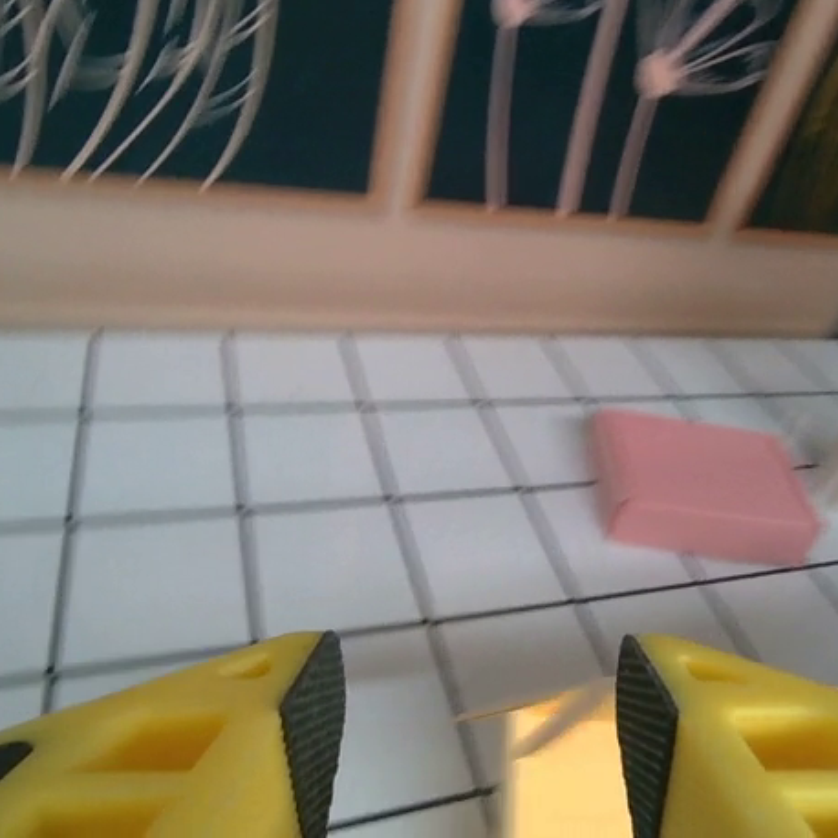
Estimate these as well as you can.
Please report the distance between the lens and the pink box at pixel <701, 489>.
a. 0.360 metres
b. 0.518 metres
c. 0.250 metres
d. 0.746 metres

b

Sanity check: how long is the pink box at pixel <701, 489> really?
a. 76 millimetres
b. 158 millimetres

b

